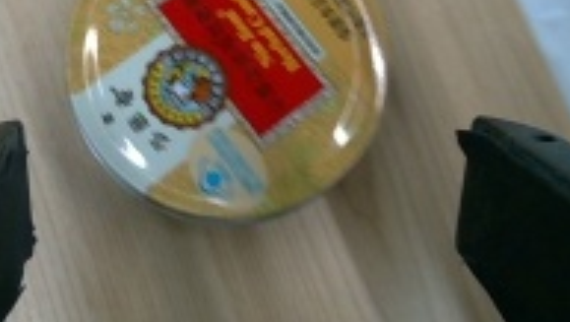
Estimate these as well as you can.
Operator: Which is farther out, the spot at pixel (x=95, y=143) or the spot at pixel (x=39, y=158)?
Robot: spot at pixel (x=39, y=158)
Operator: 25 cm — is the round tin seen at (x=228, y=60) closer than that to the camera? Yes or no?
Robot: yes
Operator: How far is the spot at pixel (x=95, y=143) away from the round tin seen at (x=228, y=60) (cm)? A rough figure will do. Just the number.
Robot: 3
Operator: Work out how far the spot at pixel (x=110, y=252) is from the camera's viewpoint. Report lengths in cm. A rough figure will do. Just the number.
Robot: 15
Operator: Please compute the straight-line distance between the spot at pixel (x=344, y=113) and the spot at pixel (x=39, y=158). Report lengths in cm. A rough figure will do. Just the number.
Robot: 7
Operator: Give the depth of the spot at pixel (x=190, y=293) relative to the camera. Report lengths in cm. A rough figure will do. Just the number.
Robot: 15
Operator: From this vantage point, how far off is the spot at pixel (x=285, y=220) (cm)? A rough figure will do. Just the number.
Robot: 16
